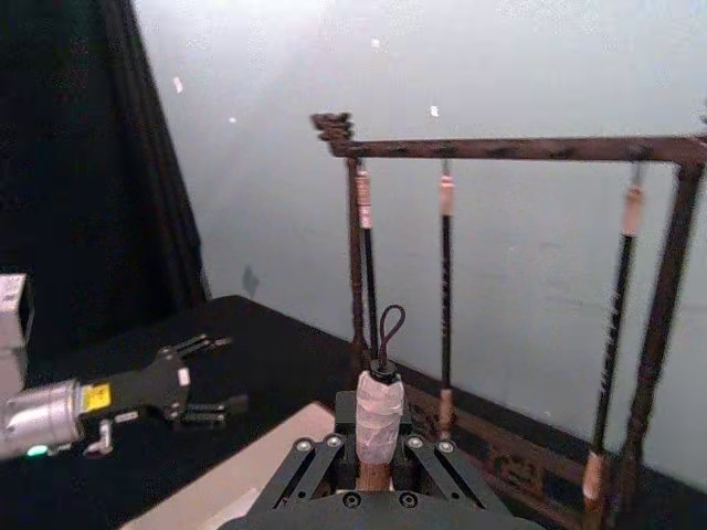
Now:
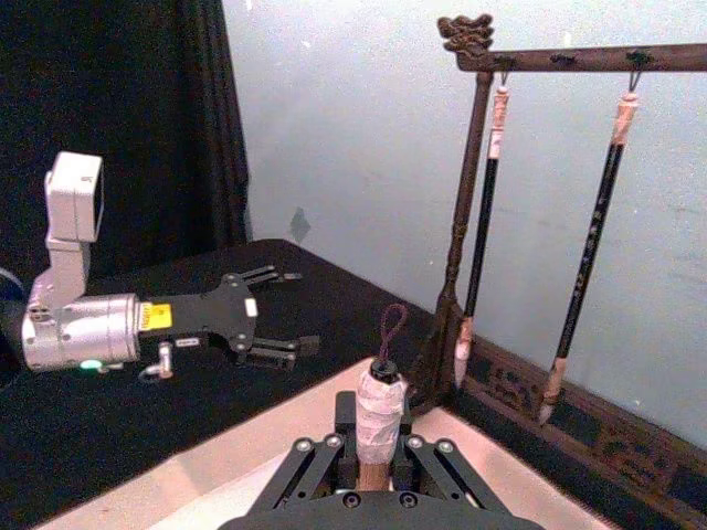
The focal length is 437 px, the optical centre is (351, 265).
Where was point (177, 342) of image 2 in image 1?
[116, 418]
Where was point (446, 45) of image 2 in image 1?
[321, 136]
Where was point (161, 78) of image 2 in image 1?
[106, 161]
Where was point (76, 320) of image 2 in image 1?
[19, 413]
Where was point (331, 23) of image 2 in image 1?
[251, 102]
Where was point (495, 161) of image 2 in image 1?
[368, 230]
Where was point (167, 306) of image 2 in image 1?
[106, 386]
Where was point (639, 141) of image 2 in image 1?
[503, 191]
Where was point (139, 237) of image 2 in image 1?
[99, 311]
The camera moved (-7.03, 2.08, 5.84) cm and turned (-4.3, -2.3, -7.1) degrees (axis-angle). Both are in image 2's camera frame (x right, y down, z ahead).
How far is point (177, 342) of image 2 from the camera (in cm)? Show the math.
Match in image 1: (116, 418)
Lens distortion: small
Without the rotation = (116, 418) rotated by (4.3, 2.3, 7.1) degrees = (128, 352)
Shift in x = 128 - 177 = -49 px
Pixels from centre = 128 - 351 = -223 px
Depth = (focal length * move right - pixels from centre * move ahead) / shift = (437 * (-7.03) - (-223) * 5.84) / (-49) = (-3072.11 - (-1302.32)) / (-49) = -1769.79 / (-49) = 36.1 cm
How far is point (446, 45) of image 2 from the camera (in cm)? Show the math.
Match in image 1: (321, 136)
Lens distortion: small
Without the rotation = (321, 136) rotated by (4.3, 2.3, 7.1) degrees = (357, 98)
Shift in x = 357 - 446 = -89 px
Pixels from centre = 357 - 351 = 6 px
Depth = (focal length * move right - pixels from centre * move ahead) / shift = (437 * (-7.03) - 6 * 5.84) / (-89) = (-3072.11 - 35.04) / (-89) = -3107.15 / (-89) = 34.9 cm
